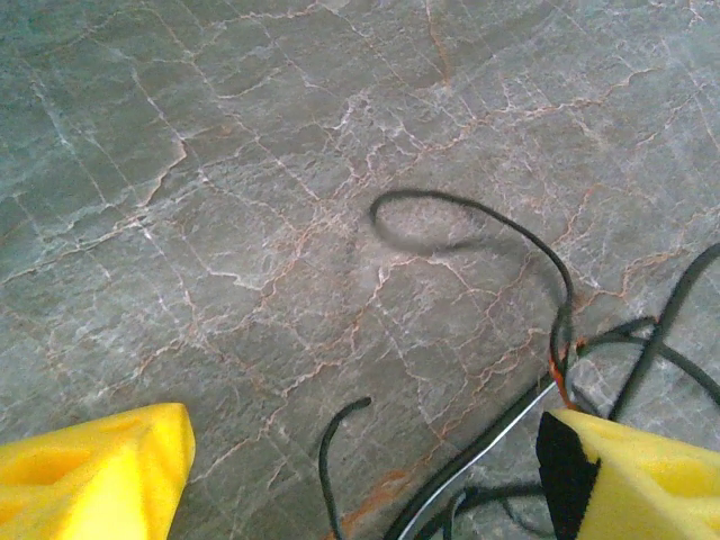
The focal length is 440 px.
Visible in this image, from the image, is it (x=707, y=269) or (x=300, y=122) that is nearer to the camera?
(x=300, y=122)

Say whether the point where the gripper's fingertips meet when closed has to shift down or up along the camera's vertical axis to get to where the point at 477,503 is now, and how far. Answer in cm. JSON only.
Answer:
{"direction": "down", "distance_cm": 2.1}

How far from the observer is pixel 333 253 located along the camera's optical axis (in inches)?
4.35

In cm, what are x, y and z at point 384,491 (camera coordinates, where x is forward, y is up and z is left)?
(10.2, -5.1, -0.7)

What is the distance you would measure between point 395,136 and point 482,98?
0.03m

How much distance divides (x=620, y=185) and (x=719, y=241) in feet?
0.13

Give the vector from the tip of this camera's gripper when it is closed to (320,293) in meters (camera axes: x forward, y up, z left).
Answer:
(0.014, 0.029, 0.010)

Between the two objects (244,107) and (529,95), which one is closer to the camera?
(244,107)

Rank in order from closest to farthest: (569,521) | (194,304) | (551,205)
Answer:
(569,521)
(194,304)
(551,205)

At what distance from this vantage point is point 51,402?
0.09m

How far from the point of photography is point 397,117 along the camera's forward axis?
12.3 cm

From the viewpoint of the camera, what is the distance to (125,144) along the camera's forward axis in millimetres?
104

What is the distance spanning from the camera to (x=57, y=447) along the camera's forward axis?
0.245 ft

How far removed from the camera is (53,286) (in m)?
0.10

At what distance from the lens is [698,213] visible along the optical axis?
0.14 m

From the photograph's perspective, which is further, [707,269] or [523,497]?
[707,269]

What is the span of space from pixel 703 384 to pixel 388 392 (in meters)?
0.10

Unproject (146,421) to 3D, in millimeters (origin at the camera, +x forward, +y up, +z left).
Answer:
(86, -29, 41)

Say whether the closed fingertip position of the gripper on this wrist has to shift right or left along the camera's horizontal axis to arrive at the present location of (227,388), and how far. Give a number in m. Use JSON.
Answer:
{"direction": "left", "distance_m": 0.029}

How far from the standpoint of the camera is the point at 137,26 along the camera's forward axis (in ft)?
0.36

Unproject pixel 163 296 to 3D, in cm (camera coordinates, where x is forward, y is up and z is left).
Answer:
(9.9, -0.6, 4.3)

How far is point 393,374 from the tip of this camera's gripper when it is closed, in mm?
19

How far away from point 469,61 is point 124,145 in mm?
100

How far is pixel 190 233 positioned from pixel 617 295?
0.388 ft

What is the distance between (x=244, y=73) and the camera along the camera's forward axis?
0.377 feet

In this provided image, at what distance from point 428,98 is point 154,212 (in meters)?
0.08

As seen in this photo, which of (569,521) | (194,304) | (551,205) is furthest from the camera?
(551,205)
